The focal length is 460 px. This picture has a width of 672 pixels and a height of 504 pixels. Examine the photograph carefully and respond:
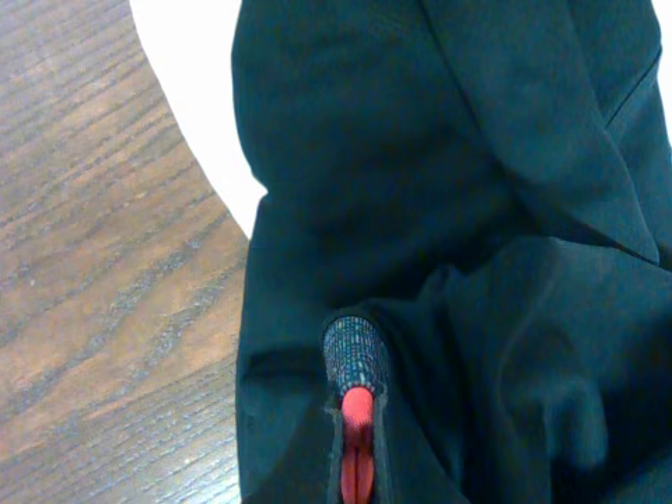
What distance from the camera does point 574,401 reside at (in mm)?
126

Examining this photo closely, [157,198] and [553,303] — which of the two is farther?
[157,198]

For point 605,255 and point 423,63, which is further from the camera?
point 423,63

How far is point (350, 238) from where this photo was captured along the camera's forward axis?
0.545 ft

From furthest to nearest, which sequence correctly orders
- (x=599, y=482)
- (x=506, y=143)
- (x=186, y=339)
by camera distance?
(x=186, y=339) → (x=506, y=143) → (x=599, y=482)

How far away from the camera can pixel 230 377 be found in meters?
0.176

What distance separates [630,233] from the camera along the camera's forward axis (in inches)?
5.63

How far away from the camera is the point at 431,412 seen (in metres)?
0.135

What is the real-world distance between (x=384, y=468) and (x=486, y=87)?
5.60 inches

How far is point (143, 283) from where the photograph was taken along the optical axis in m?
0.184

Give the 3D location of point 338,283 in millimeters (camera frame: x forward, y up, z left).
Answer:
(163, -11, -1)

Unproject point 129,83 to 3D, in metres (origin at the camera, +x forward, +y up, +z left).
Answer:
(0.197, 0.072, 0.088)

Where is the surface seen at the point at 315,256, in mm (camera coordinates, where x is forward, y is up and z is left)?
(166, -2, 7)

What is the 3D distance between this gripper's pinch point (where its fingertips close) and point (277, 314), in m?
0.075

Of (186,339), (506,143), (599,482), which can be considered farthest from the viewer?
(186,339)

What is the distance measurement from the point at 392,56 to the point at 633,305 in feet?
0.402

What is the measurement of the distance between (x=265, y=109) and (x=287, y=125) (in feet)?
0.034

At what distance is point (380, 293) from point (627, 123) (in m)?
0.117

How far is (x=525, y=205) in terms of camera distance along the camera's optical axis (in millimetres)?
158

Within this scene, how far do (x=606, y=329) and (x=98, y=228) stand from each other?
0.190 meters

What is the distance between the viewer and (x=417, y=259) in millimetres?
162

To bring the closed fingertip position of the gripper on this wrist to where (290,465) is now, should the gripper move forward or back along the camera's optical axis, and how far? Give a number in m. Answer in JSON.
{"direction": "back", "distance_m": 0.032}

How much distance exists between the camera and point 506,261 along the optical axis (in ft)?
0.485

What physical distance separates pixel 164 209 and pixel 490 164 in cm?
13.0

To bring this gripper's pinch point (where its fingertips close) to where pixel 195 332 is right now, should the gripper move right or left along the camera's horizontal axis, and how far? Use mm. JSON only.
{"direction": "left", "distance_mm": 60}

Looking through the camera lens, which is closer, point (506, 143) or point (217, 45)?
point (506, 143)

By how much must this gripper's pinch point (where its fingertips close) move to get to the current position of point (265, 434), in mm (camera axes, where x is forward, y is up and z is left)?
(61, -28, 29)
